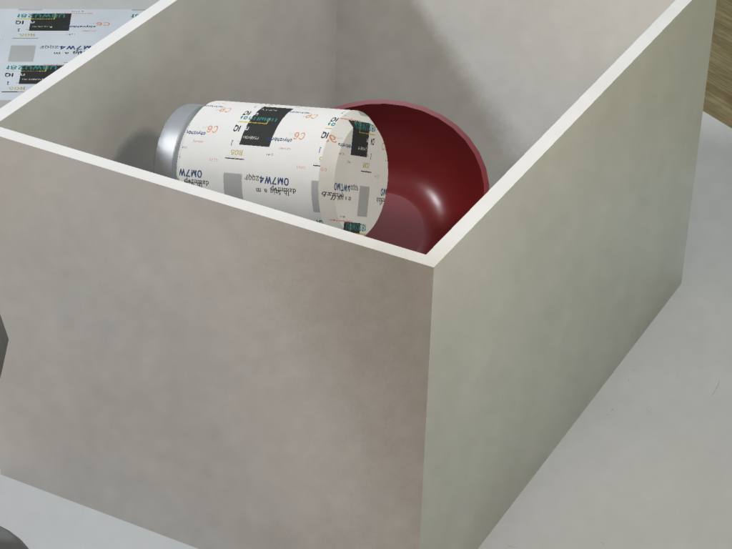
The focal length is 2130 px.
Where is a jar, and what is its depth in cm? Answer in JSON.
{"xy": [281, 159], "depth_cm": 111.7}
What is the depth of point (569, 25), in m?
1.317
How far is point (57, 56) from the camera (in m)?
1.489
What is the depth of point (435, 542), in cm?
108.3
